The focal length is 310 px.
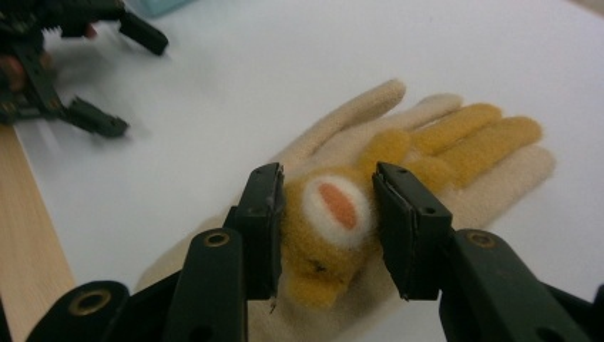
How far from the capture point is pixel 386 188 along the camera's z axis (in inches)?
3.48

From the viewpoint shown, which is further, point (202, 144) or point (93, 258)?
point (202, 144)

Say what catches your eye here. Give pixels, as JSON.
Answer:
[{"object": "cream glove", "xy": [492, 193]}, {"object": "orange glove", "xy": [342, 228]}]

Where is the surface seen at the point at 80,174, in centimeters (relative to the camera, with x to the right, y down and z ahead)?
(-16.7, 0.3, 23.2)

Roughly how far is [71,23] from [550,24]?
42.9cm

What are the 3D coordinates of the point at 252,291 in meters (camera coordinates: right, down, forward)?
(-0.012, 0.030, 0.076)

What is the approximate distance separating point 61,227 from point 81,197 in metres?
0.023

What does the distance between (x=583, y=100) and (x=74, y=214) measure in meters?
0.406

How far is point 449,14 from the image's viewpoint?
315mm

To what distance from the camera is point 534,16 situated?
31.1 centimetres

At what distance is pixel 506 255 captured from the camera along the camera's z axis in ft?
0.210

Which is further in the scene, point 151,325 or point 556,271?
point 556,271

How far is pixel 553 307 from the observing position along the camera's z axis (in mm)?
51

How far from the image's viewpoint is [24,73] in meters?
0.205

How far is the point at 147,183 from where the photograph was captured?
0.751ft

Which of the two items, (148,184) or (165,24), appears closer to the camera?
(148,184)

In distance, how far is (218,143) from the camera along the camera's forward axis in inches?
9.64

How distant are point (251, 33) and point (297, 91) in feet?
0.288
